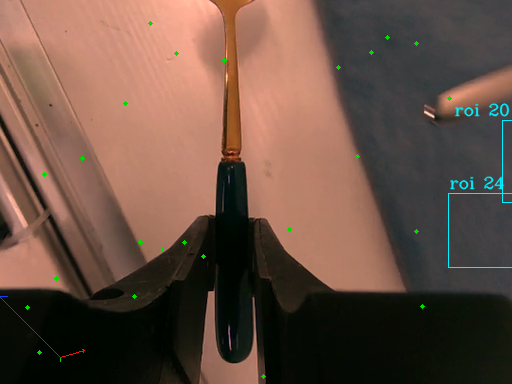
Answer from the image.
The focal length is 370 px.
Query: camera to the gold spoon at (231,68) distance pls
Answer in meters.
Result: Estimated at 0.133m.
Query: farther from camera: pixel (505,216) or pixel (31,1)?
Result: My answer is pixel (505,216).
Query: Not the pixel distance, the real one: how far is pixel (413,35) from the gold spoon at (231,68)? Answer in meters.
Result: I'd say 0.118m.
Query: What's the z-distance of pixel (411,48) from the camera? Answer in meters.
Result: It's about 0.197m away.
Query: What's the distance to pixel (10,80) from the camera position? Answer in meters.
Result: About 0.191m.
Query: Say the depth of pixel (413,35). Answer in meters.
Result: About 0.195m.
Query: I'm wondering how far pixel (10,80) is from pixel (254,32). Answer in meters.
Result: They're about 0.133m apart.
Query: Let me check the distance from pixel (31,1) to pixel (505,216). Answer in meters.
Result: Best guess: 0.286m.
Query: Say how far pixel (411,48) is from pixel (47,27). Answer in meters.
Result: I'd say 0.192m.
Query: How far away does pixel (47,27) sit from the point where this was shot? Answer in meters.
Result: Estimated at 0.186m.
